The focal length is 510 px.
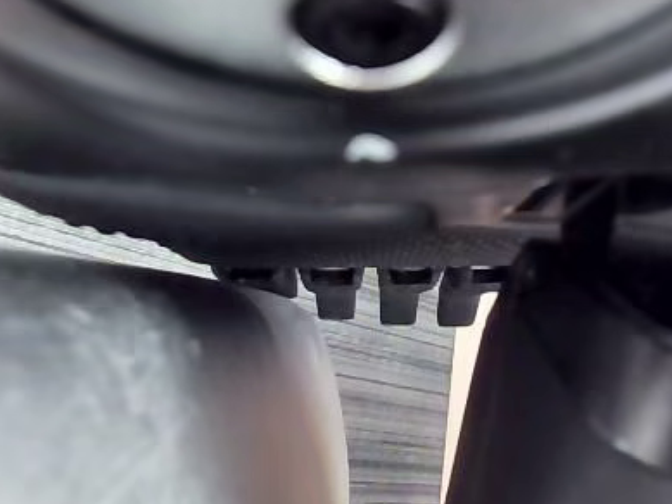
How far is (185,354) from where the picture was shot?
7.3cm

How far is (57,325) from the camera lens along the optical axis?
63 mm

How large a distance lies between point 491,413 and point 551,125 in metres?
0.032

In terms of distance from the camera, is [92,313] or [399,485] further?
[399,485]

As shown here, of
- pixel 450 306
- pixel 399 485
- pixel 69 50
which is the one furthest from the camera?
pixel 399 485

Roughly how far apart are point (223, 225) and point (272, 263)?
0.86 inches

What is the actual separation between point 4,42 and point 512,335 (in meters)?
0.058

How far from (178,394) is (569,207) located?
54 millimetres

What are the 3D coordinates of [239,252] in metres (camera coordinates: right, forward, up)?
(-0.015, 0.083, -0.001)

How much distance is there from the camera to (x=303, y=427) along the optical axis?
0.085 meters

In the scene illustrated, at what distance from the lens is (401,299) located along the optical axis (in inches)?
4.82

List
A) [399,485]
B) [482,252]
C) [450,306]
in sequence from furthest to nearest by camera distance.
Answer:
[399,485]
[450,306]
[482,252]

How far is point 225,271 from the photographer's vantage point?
0.106 m

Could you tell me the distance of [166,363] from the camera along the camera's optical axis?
0.229 ft

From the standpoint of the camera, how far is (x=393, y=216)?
0.210ft

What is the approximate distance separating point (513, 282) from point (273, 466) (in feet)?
0.143

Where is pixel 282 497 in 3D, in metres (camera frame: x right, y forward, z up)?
(-0.008, 0.072, -0.036)

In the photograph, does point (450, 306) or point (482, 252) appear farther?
point (450, 306)

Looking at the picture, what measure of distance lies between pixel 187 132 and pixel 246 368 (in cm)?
3.9

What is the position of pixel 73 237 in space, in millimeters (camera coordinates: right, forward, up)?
(-226, 476, 9)

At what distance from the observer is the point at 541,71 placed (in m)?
0.048

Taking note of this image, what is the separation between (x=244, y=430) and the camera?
0.072 metres
